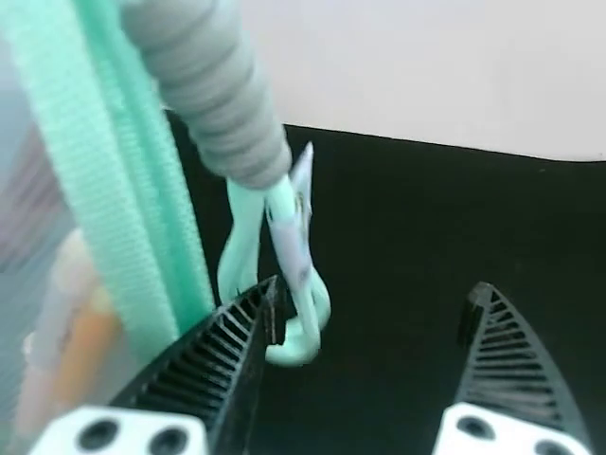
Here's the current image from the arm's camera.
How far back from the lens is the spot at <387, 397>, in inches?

about 8.5 in

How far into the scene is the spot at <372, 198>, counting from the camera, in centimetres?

about 32.1 cm

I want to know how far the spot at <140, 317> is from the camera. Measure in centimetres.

about 11.2 cm

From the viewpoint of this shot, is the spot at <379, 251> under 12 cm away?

no

